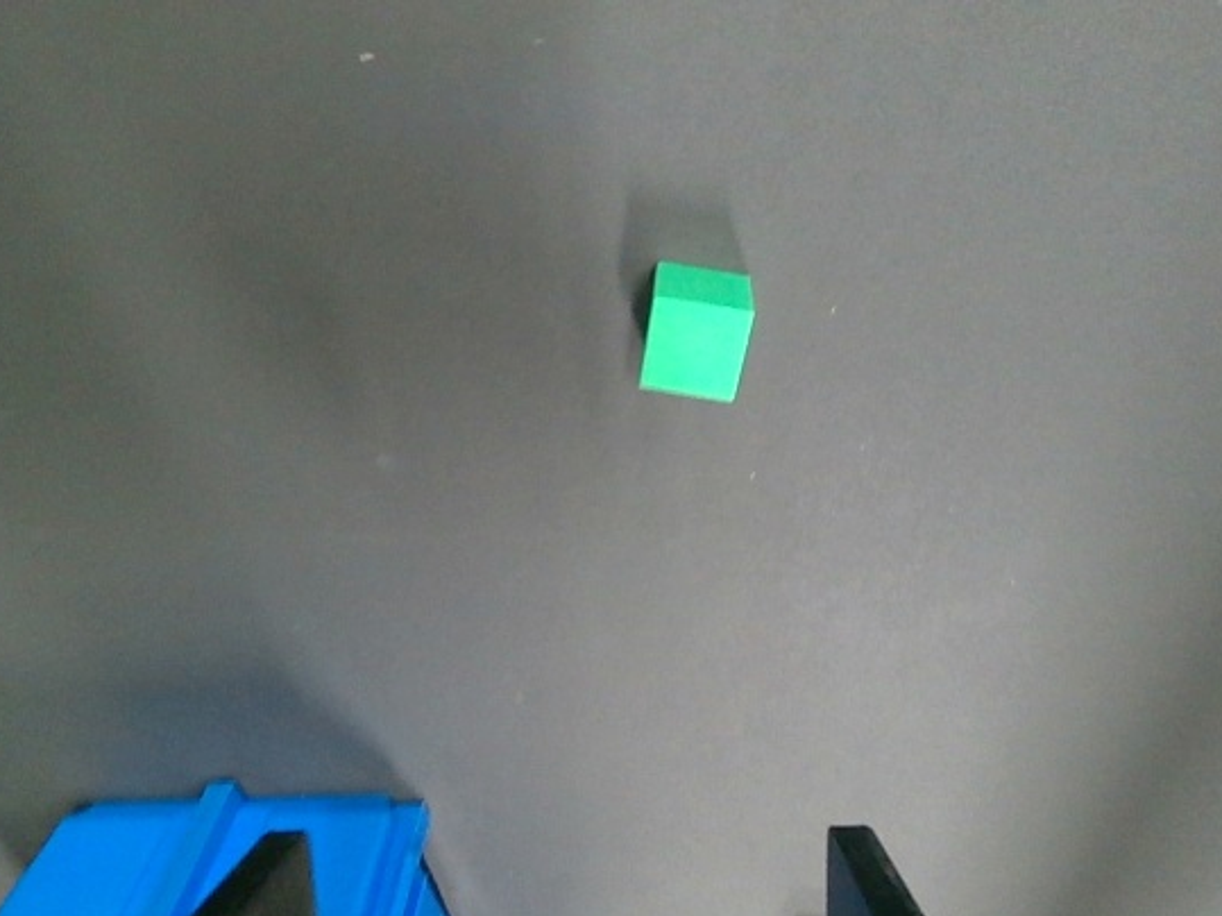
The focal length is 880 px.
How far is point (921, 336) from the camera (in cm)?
33.7
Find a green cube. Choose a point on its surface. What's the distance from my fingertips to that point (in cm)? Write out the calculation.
Where the fingertips would meet: pixel (573, 886), depth ≈ 16.4 cm
Green cube: pixel (699, 329), depth ≈ 30.5 cm
Ahead = object depth - fingertip depth = 30.5 - 16.4 = 14.1 cm
Right of the fingertips ≈ 3.5 cm
Down from the fingertips ≈ -14.0 cm
Distance = √(ahead² + right² + down²) = √(14.1² + 3.5² + (-14.0)²) = 20.2 cm
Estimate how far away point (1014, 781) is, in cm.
49.3
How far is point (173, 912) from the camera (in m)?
0.47
